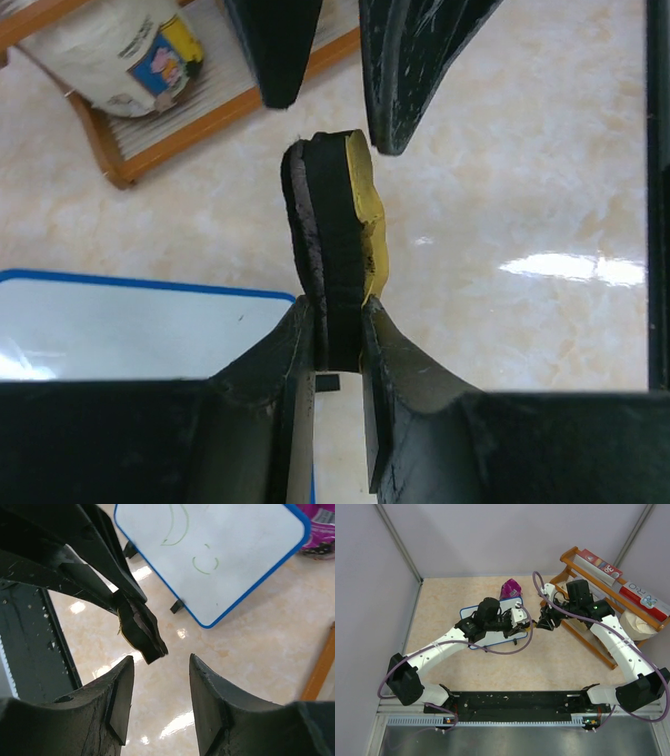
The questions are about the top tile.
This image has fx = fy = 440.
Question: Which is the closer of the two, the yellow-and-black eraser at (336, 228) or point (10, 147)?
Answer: It's the yellow-and-black eraser at (336, 228).

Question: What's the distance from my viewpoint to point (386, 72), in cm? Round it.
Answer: About 10 centimeters.

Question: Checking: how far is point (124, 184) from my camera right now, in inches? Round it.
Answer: Around 16 inches.

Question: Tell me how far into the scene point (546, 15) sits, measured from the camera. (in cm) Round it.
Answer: Its depth is about 41 centimeters.

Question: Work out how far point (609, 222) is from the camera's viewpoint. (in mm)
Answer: About 351 millimeters from the camera.

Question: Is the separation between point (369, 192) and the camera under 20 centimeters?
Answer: Yes

